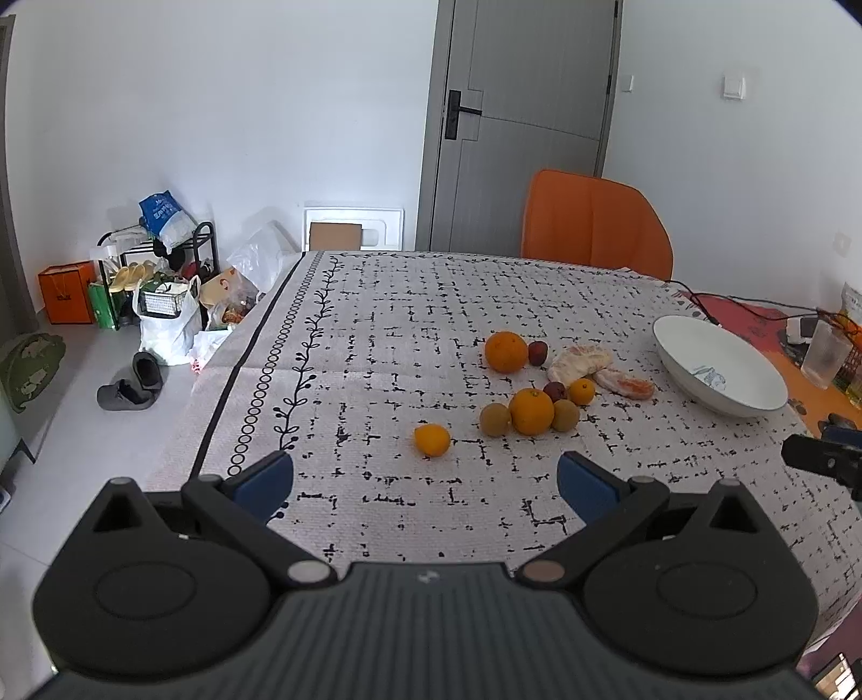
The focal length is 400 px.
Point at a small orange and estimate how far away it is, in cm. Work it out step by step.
Pixel: (531, 407)
Edge pixels: (527, 388), (537, 434)
Span in pixels = √((537 − 527)² + (434 − 388)²) = 47 px
Real span ≈ 3.8 cm
Distance = focal length × real span ÷ span in pixels = 400 × 3.8 ÷ 47 = 32.3 cm
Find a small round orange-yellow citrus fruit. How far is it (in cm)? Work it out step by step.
Pixel: (432, 438)
Edge pixels: (415, 440), (450, 440)
Span in pixels = 450 − 415 = 35 px
Real span ≈ 2.6 cm
Distance = focal length × real span ÷ span in pixels = 400 × 2.6 ÷ 35 = 29.7 cm
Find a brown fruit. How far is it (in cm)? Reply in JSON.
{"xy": [567, 414], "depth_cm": 32.0}
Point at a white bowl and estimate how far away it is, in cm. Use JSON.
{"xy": [716, 368], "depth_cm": 43.6}
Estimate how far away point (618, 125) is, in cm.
150.4
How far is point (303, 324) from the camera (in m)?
0.437
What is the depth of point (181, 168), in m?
1.503
